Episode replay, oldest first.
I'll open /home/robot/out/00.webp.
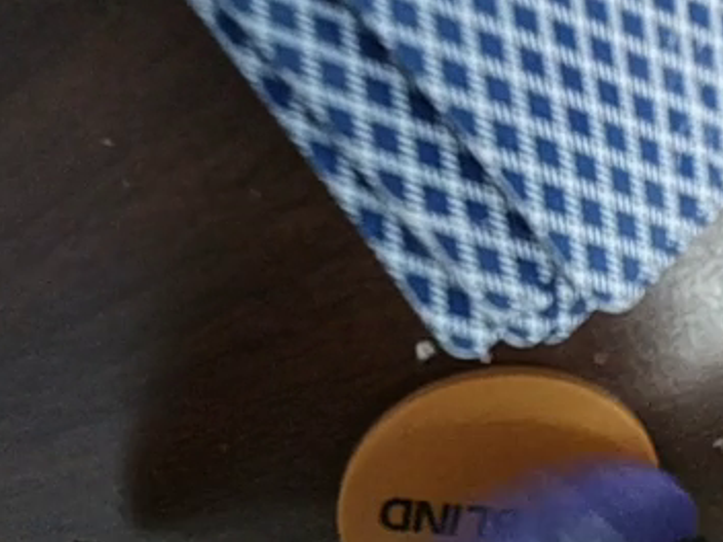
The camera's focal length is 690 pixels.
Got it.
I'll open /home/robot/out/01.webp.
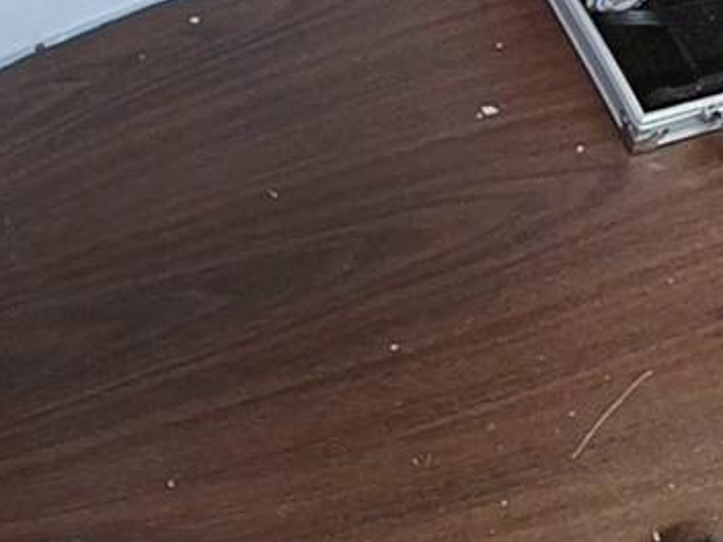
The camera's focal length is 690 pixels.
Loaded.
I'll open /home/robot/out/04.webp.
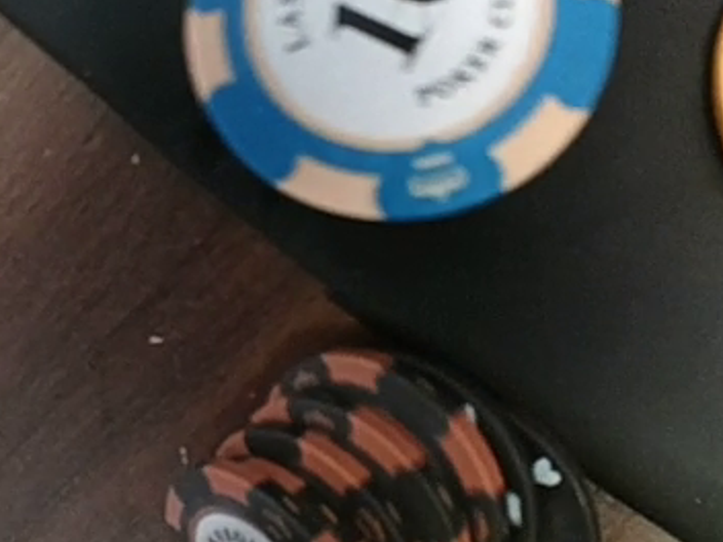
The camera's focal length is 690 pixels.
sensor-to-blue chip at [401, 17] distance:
5.8cm
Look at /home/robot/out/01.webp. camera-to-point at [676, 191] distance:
33.3cm
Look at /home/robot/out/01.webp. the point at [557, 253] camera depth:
33.3cm
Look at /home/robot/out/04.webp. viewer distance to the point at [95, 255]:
10.9cm
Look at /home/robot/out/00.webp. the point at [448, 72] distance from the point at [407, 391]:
5.4cm
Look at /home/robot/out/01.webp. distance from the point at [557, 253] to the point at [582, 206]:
3.0cm
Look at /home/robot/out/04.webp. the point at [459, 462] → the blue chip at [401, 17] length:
5.1cm
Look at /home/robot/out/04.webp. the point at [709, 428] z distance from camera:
8.7cm
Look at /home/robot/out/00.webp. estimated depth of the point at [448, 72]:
5.1cm
